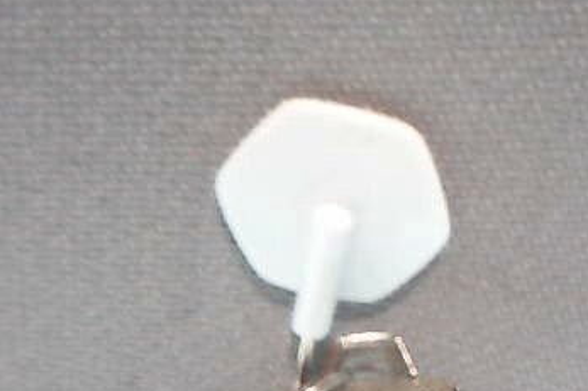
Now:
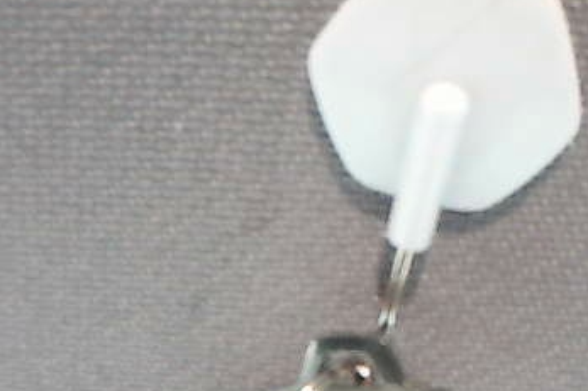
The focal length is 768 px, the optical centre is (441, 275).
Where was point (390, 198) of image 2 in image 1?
[294, 294]
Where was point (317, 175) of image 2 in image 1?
[231, 274]
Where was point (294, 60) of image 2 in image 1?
[203, 184]
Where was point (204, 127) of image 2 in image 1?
[129, 238]
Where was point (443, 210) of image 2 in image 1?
[339, 302]
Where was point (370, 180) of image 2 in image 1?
[276, 277]
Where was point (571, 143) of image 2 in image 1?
[446, 244]
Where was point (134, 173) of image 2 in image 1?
[70, 276]
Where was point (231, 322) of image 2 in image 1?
out of view
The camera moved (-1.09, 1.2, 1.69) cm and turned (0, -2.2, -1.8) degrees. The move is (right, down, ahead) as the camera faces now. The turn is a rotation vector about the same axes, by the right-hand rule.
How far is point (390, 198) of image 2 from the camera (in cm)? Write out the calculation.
Match in image 1: (294, 294)
Lens distortion: small
Corrected for the turn = (294, 294) rotated by (0, 2.2, 1.8) degrees = (324, 290)
Parallax in y = 290 - 198 = 92 px
Pixels from centre = 290 - 275 = 15 px
Depth = (focal length * move down - pixels from centre * move ahead) / parallax = (768 * 1.2 - 15 * 1.69) / 92 = (921.6 - 25.35) / 92 = 896.25 / 92 = 9.7 cm
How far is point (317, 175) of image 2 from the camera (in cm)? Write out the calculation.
Match in image 1: (231, 274)
Lens distortion: small
Corrected for the turn = (231, 274) rotated by (0, 2.2, 1.8) degrees = (263, 268)
Parallax in y = 268 - 175 = 93 px
Pixels from centre = 268 - 275 = -7 px
Depth = (focal length * move down - pixels from centre * move ahead) / parallax = (768 * 1.2 - (-7) * 1.69) / 93 = (921.6 - (-11.83)) / 93 = 933.43 / 93 = 10.0 cm
